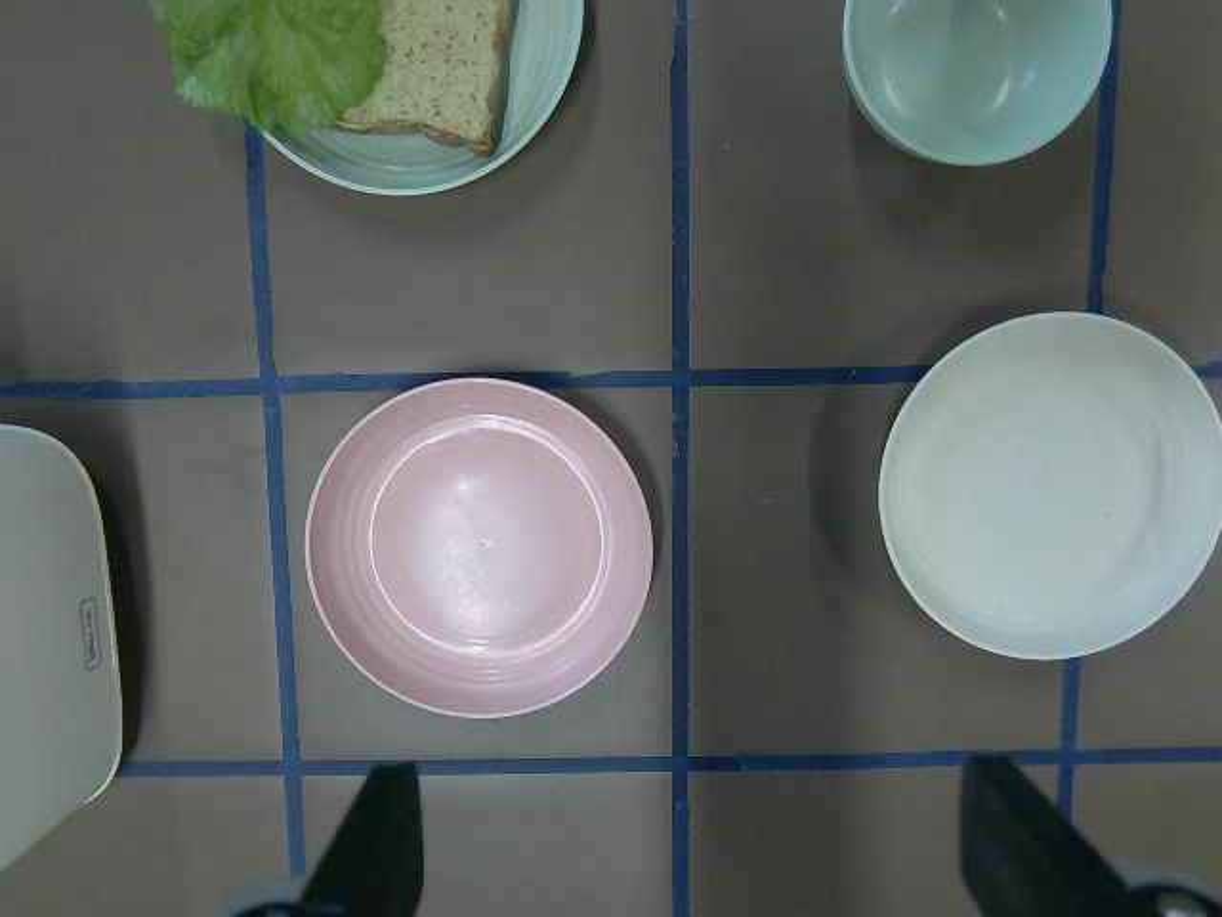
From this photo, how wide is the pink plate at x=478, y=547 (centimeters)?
20.8
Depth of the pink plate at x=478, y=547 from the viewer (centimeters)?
53.9
